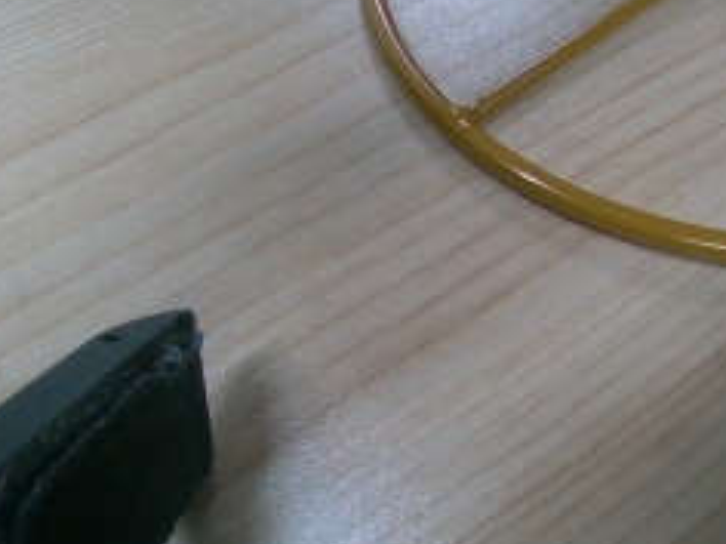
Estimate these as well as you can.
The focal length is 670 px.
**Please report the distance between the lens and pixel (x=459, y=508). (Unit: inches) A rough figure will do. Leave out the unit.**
4

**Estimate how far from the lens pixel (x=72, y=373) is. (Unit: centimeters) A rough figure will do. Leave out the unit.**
7

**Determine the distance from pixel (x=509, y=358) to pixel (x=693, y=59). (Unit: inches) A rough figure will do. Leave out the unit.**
3

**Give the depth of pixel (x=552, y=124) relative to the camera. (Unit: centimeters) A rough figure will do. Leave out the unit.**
12

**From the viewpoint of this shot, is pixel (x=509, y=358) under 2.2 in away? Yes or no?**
no

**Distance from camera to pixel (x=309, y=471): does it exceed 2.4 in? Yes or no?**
yes

